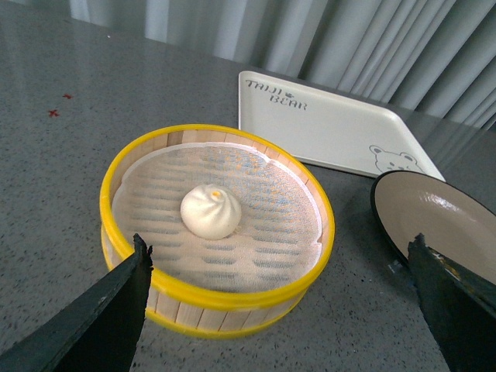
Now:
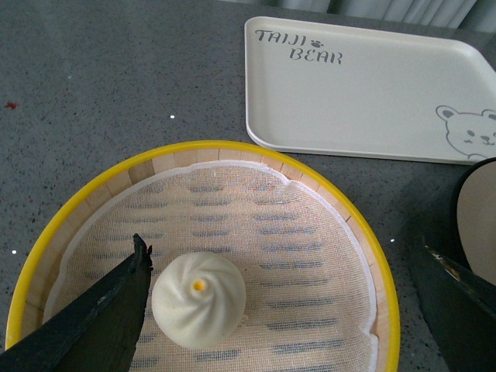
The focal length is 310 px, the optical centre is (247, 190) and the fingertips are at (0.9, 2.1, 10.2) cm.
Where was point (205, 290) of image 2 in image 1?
[219, 196]
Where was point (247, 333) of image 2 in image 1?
[239, 238]
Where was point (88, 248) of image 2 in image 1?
[136, 178]
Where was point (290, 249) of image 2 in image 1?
[268, 200]
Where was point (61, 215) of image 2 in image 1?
[125, 151]
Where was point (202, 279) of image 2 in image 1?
[218, 191]
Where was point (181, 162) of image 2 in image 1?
[200, 138]
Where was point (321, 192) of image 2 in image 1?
[290, 167]
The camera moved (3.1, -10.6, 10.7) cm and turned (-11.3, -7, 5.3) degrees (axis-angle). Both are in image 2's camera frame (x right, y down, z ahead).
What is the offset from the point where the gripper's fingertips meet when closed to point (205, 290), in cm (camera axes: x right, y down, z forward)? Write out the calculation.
In image 1: (219, 196)
Lens distortion: small
With the camera's turn undone = (219, 196) rotated by (11.3, 7, -5.3) degrees = (255, 135)
Disparity in y = 135 - 290 = -155 px
Pixels from centre = 135 - 190 = -55 px
Depth = (focal length * move down - pixels from centre * move ahead) / disparity = (310 * (-10.6) - (-55) * 10.7) / (-155) = (-3286 - (-588.5)) / (-155) = -2697.5 / (-155) = 17.4 cm
Right of the camera = (x - centre x) * depth / focal length = (205 - 247) * 17.4 / 310 = -2.4 cm
Down from the camera = (y - centre y) * depth / focal length = (290 - 190) * 17.4 / 310 = 5.6 cm
From the fingertips = (right, down, depth) - fingertips = (-2.4, 5.6, 17.4) - (0.9, 2.1, 10.2) = (-3.3, 3.5, 7.2) cm
Would the fingertips close on that exact spot? no
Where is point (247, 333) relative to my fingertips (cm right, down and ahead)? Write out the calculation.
In image 1: (239, 238)
Lens distortion: small
With the camera's turn undone = (239, 238) rotated by (11.3, 7, -5.3) degrees = (279, 175)
Disparity in y = 175 - 333 = -158 px
Pixels from centre = 175 - 190 = -15 px
Depth = (focal length * move down - pixels from centre * move ahead) / disparity = (310 * (-10.6) - (-15) * 10.7) / (-158) = (-3286 - (-160.5)) / (-158) = -3125.5 / (-158) = 19.8 cm
Right of the camera = (x - centre x) * depth / focal length = (247 - 247) * 19.8 / 310 = 0.0 cm
Down from the camera = (y - centre y) * depth / focal length = (333 - 190) * 19.8 / 310 = 9.1 cm
From the fingertips = (right, down, depth) - fingertips = (0.0, 9.1, 19.8) - (0.9, 2.1, 10.2) = (-0.9, 7.0, 9.6) cm
Would the fingertips close on that exact spot? no
